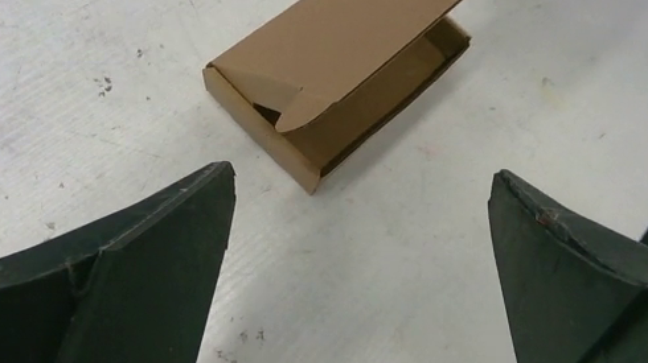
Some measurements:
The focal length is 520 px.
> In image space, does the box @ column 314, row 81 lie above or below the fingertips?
above
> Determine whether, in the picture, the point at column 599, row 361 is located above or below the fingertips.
below
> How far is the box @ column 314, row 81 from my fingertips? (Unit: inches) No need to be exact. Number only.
3
